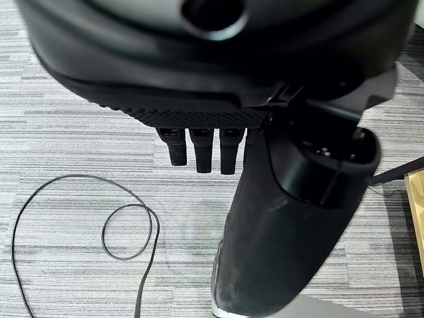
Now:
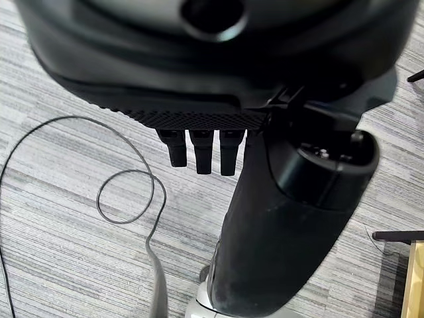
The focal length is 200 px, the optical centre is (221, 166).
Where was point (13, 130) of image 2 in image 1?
[8, 211]
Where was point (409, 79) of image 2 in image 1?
hidden
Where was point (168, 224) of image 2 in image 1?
[175, 243]
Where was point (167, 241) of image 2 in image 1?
[180, 258]
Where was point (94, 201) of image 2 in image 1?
[101, 247]
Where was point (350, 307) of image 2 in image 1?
[370, 257]
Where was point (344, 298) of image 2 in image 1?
[361, 250]
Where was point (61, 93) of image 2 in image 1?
[39, 161]
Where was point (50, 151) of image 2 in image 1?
[47, 217]
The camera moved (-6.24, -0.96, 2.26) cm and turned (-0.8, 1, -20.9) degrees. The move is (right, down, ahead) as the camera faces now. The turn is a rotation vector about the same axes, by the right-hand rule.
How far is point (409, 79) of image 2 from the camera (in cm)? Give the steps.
In image 1: hidden, so can't triangulate
Depth ≈ 72.8 cm
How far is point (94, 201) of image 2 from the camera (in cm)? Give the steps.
In image 1: (101, 247)
Lens distortion: small
With the camera's turn undone = (101, 247) rotated by (0.8, -1, 20.9) degrees = (76, 196)
Parallax in x = 76 - 94 = -18 px
Pixels from centre = 76 - 221 = -145 px
Depth = (focal length · move right - pixels from centre · move ahead) / parallax = (200 · (-6.24) - (-145) · 2.26) / (-18) = (-1248 - (-327.7)) / (-18) = -920.3 / (-18) = 51.1 cm
